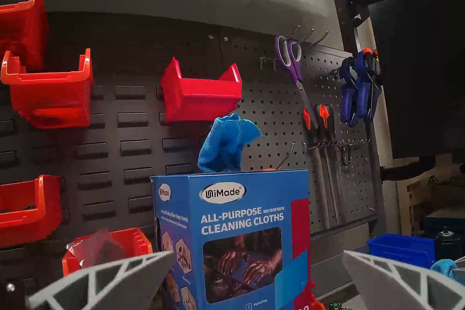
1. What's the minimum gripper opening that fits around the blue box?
7.4 cm
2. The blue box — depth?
30.4 cm
